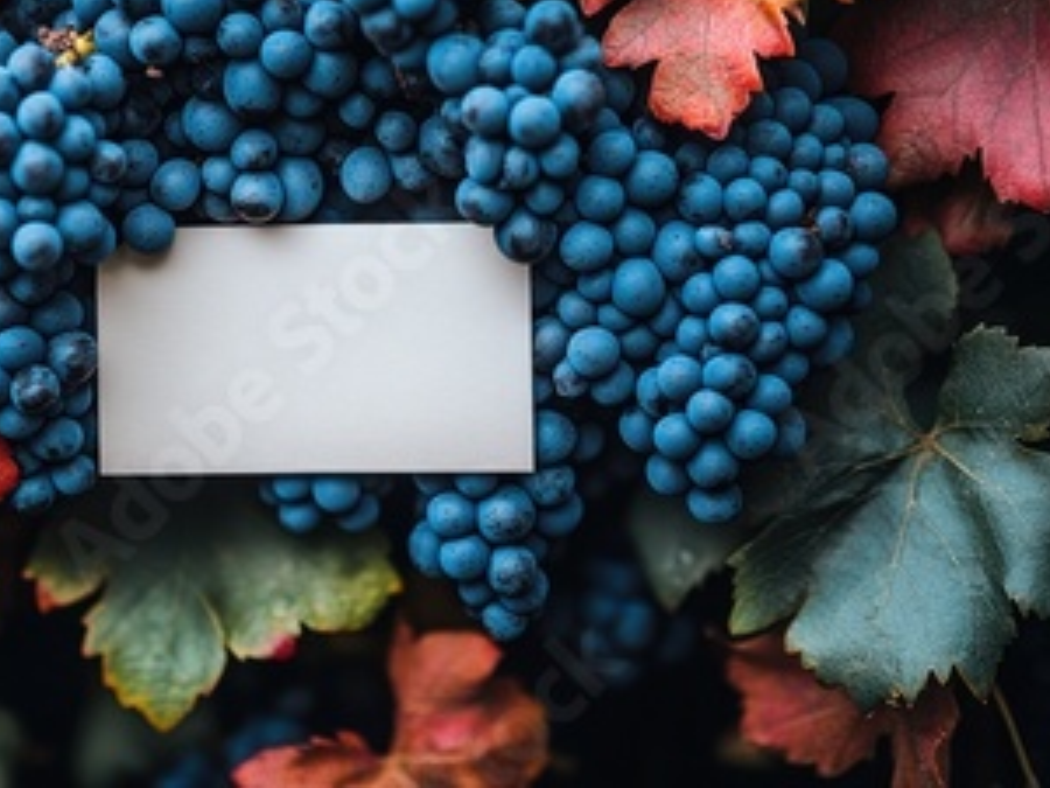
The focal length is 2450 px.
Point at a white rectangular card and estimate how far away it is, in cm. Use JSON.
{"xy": [316, 351], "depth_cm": 52.4}
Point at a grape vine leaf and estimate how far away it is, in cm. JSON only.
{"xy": [197, 586], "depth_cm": 55.2}
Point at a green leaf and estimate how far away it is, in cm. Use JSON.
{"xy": [929, 534], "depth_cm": 52.1}
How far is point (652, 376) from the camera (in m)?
0.51
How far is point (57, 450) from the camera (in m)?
0.52
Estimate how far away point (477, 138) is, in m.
0.50
